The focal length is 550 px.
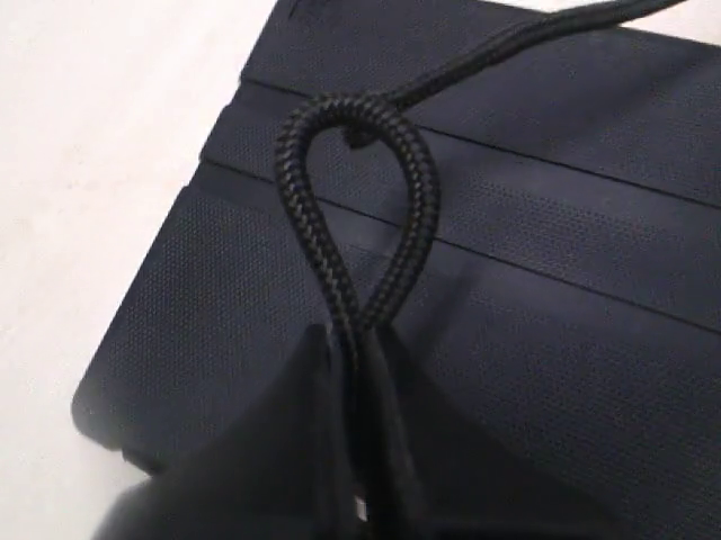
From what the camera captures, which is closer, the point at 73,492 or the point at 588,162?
the point at 588,162

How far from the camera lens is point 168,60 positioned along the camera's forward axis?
12.85 inches

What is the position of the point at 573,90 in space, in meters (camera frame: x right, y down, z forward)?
(0.076, -0.055, 0.197)

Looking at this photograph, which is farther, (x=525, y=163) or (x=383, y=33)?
(x=383, y=33)

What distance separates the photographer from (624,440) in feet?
0.540

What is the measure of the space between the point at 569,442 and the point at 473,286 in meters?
0.055

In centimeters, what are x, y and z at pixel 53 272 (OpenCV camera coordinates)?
(-16.6, 1.5, 30.5)

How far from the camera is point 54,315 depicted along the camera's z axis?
298 millimetres

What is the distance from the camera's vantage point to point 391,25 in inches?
8.77

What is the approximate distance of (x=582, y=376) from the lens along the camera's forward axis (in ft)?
0.564

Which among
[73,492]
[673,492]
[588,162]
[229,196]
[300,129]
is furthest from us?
[73,492]

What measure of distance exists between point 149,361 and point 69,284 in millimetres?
120

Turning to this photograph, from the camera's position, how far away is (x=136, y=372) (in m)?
0.212

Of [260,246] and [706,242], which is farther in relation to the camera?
[260,246]

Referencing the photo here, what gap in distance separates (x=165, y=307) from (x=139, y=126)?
0.147m

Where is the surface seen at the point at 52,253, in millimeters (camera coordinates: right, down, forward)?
(-169, 5, 309)

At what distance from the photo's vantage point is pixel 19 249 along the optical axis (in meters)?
0.315

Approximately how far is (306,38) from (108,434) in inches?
6.84

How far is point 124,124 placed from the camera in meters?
0.321

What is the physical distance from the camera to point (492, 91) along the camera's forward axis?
204 mm

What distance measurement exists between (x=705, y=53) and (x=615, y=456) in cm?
13.7

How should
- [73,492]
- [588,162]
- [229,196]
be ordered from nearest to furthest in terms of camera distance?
[588,162] < [229,196] < [73,492]

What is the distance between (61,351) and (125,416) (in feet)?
0.350
